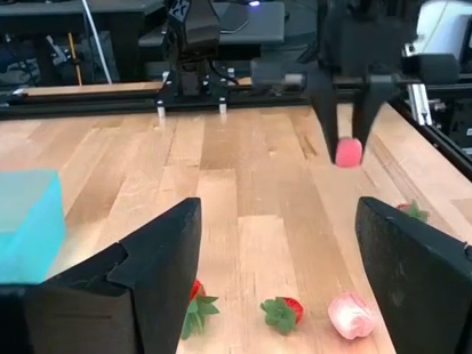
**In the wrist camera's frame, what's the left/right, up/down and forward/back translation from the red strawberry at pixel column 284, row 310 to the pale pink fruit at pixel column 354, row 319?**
48 mm to the right; 2 mm down; 11 mm back

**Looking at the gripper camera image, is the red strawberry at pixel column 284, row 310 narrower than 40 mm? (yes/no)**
yes

